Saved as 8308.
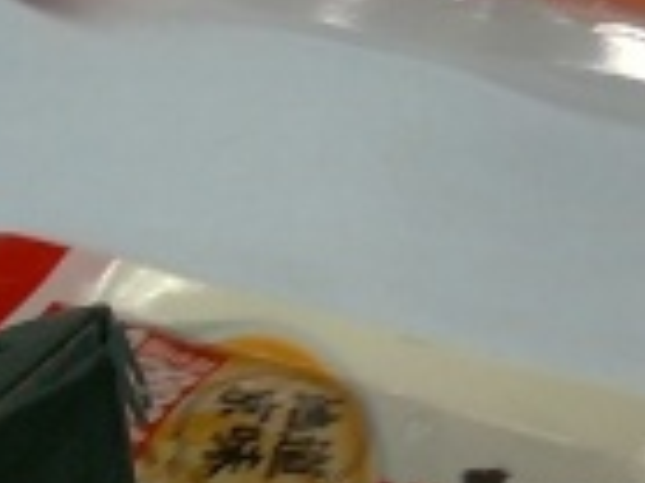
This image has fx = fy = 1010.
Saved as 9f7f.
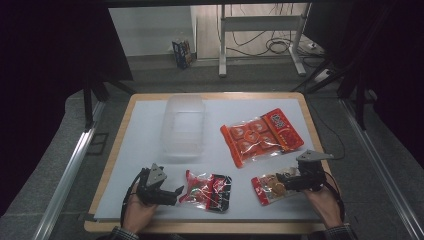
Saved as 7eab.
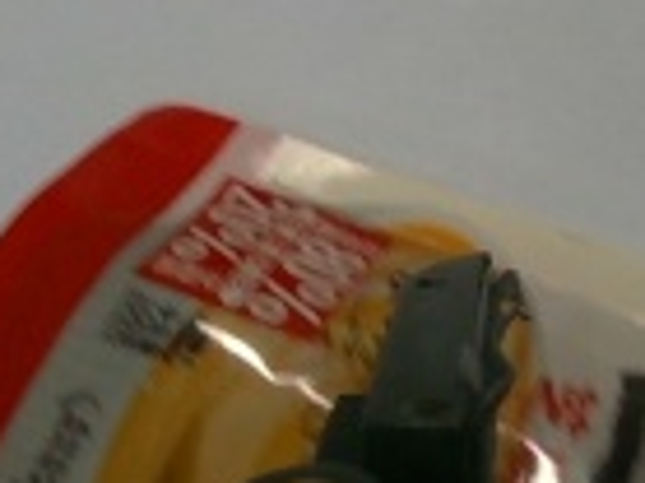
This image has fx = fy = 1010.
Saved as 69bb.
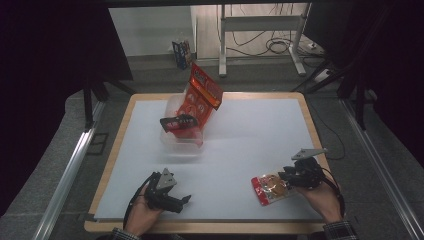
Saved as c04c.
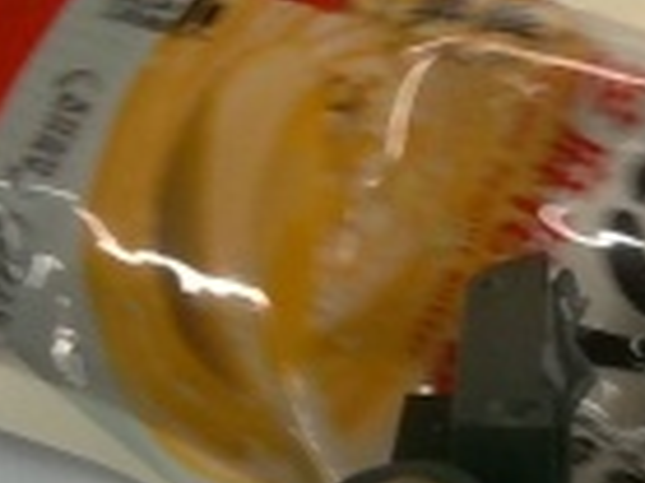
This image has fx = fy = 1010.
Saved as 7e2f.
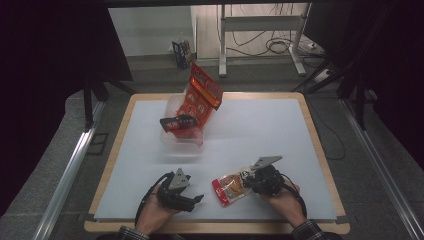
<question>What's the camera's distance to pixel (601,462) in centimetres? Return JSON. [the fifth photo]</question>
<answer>{"answer_cm": 8.6}</answer>
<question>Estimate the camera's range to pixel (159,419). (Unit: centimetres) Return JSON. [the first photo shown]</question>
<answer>{"answer_cm": 13.9}</answer>
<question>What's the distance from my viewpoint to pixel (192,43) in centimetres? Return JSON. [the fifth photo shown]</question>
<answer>{"answer_cm": 12.8}</answer>
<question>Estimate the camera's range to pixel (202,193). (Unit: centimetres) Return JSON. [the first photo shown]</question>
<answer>{"answer_cm": 17.8}</answer>
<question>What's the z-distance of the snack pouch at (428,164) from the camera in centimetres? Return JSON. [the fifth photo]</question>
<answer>{"answer_cm": 11.3}</answer>
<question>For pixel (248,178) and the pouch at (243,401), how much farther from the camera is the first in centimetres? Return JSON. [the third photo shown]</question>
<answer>{"answer_cm": 2.6}</answer>
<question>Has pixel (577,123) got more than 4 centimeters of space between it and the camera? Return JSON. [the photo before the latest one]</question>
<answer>{"answer": true}</answer>
